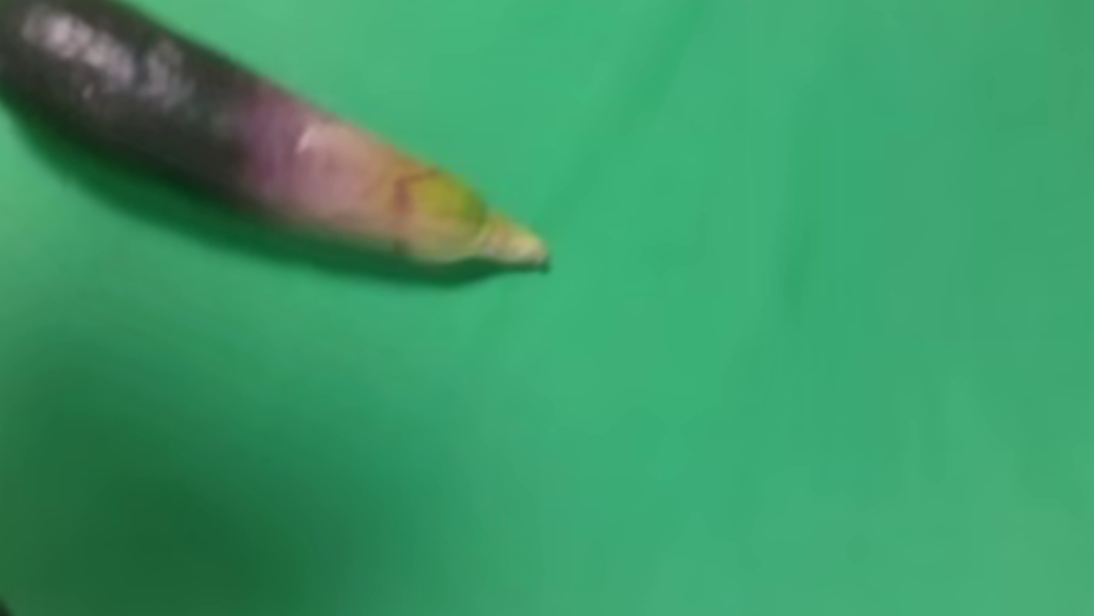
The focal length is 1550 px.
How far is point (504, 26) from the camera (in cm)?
47.8
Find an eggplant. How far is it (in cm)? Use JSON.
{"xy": [72, 57], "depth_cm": 43.0}
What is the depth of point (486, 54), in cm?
47.6
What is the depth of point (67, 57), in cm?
43.0
